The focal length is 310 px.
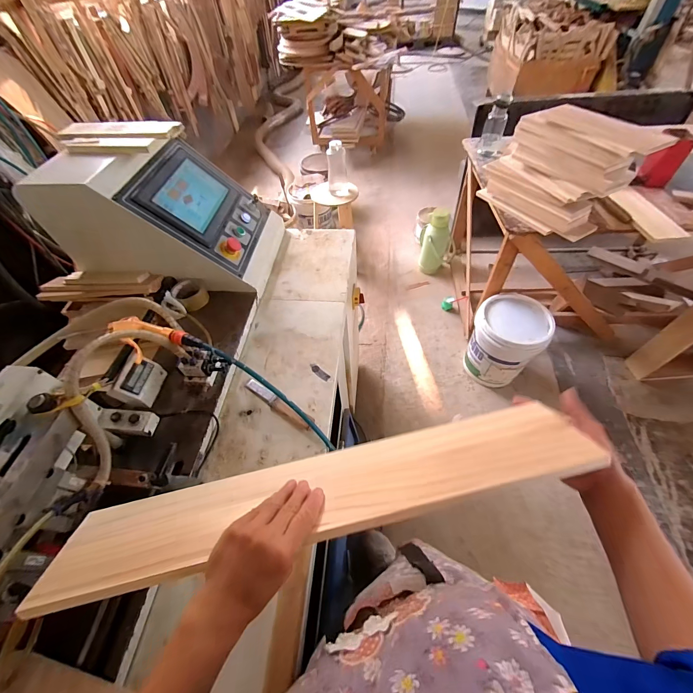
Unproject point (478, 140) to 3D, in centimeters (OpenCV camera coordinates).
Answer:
(60.3, -94.2, 142.6)

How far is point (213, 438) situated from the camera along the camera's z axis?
2.100ft

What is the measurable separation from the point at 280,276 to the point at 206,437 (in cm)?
49.8

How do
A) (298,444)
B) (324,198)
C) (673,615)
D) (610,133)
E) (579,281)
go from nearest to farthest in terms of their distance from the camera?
(673,615) < (298,444) < (610,133) < (579,281) < (324,198)

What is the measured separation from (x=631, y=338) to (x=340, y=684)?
1994 millimetres

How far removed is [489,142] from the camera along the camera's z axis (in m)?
1.41

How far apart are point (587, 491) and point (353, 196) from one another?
5.614ft

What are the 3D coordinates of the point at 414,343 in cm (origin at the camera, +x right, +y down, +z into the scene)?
(37.3, -1.5, 169.8)

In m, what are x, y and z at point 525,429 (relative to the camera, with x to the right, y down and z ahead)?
(0.255, 0.118, 0.445)

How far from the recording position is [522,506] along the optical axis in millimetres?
1220

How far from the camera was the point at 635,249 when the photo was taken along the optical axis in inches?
73.67

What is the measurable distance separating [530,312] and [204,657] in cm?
145.0

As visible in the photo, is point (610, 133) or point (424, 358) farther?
point (424, 358)

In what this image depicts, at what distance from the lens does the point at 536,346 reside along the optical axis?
1.29 meters

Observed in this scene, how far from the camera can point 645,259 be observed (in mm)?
1864

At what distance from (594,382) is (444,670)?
1.77m

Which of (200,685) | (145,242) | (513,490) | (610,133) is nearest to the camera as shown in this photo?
(200,685)

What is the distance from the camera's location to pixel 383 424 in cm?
144.3

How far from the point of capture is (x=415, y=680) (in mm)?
212

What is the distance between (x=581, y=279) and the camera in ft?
5.11

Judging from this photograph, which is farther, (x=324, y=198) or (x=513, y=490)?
(x=324, y=198)

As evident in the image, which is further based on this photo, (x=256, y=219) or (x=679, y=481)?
(x=679, y=481)

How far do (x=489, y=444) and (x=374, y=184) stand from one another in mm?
2595
